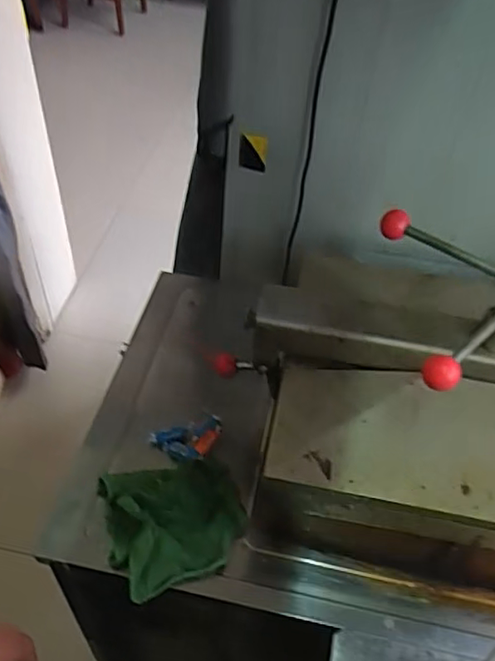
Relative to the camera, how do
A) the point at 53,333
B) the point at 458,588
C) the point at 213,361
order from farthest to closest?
1. the point at 53,333
2. the point at 213,361
3. the point at 458,588

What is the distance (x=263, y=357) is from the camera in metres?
0.723

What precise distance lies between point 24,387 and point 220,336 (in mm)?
1138

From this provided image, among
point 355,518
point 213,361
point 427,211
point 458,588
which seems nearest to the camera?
point 355,518

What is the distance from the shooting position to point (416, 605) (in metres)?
0.667

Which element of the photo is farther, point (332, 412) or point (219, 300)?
point (219, 300)

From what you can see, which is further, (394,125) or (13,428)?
(13,428)

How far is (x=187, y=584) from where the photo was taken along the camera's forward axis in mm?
656

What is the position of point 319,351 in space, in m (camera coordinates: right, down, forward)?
(0.086, 0.028, 0.691)

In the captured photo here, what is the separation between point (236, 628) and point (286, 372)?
36.4 cm

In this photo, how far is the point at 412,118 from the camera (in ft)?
3.450

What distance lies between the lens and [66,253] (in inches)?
104.42

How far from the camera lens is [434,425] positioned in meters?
0.640

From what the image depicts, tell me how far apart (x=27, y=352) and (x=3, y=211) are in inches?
20.05

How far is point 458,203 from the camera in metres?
1.213

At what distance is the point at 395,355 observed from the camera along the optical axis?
677 mm

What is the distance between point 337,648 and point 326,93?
2.977 feet

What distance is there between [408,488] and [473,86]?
0.709 metres

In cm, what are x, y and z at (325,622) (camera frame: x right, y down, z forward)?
(9.2, 34.5, 63.9)

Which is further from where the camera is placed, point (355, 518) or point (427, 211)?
point (427, 211)

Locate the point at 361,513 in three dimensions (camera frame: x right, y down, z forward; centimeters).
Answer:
(12.4, 20.0, 60.6)

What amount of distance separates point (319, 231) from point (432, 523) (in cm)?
92.3

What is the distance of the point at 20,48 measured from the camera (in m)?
1.738
